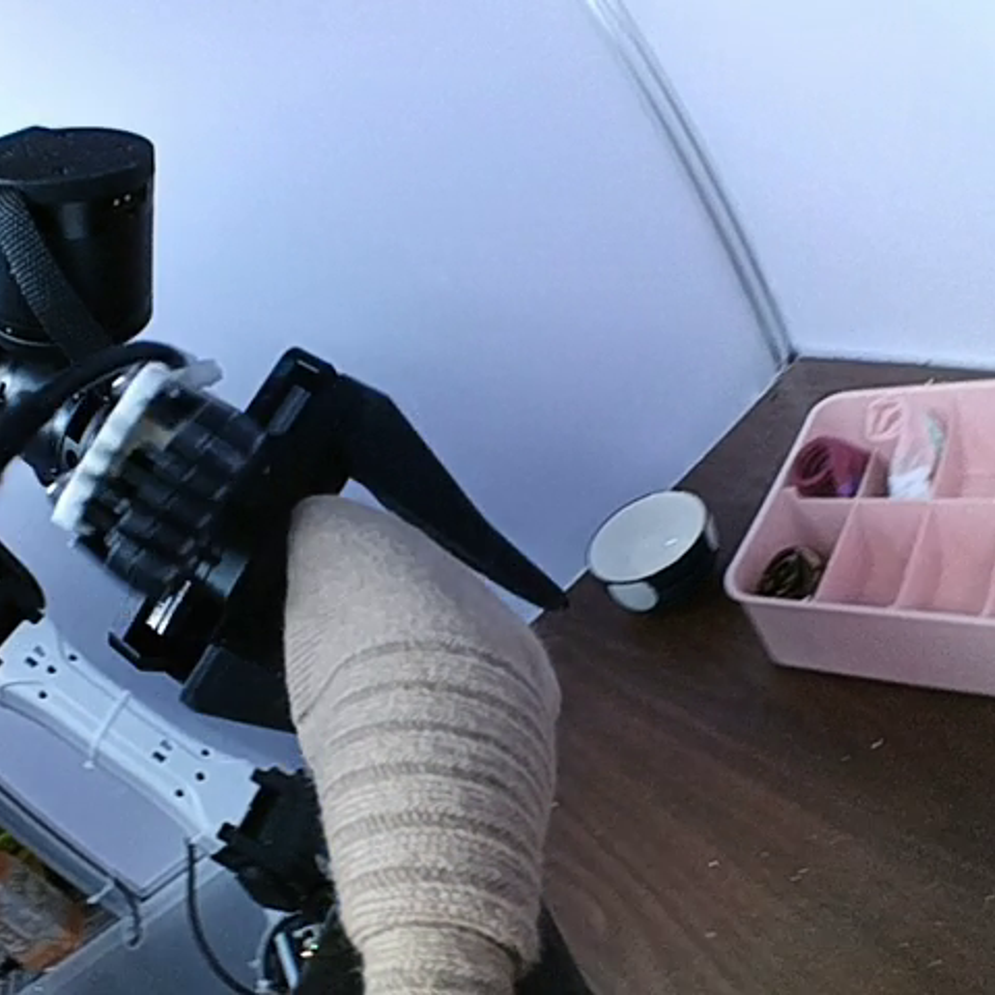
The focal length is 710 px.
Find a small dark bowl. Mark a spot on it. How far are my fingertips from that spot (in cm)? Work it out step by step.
Where the fingertips would meet: pixel (440, 868), depth: about 9.2 cm
Small dark bowl: pixel (649, 550), depth: about 56.2 cm
Forward = object depth - fingertip depth = 56.2 - 9.2 = 47.0 cm
Right of the fingertips: about 18.1 cm
Down from the fingertips: about -0.7 cm
Straight-line distance = sqrt(forward^2 + right^2 + down^2) = sqrt(47.0^2 + 18.1^2 + (-0.7)^2) = 50.4 cm
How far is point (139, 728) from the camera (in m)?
0.418
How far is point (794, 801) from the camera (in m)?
0.366
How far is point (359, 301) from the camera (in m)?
0.628
